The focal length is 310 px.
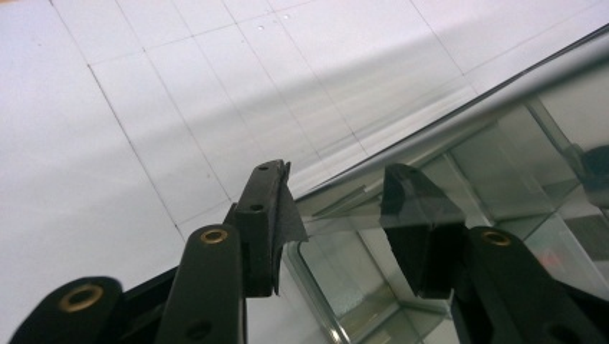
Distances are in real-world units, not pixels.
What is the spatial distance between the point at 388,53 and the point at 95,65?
0.193 metres

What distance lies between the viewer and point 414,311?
0.179 m

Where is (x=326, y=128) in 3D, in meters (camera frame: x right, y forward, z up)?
(0.014, 0.201, 0.029)

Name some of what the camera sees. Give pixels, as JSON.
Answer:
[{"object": "lid", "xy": [501, 144]}]

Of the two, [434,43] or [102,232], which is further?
[434,43]

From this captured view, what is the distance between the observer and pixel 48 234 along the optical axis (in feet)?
0.469

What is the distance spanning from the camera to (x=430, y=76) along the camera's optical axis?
0.792 ft

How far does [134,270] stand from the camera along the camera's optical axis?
0.148m

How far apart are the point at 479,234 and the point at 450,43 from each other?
23.8 centimetres

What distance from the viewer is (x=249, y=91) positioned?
0.194 metres

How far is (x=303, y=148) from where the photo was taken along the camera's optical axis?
19.3cm

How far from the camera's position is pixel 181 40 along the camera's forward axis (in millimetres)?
191

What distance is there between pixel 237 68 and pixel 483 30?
0.225m

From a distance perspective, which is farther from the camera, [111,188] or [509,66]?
[509,66]

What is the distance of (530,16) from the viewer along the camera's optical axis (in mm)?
302

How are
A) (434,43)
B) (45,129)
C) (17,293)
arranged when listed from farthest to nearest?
1. (434,43)
2. (45,129)
3. (17,293)

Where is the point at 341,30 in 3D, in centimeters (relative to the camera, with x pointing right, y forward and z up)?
(2.7, 22.9, 10.5)

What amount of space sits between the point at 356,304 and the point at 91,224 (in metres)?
0.143
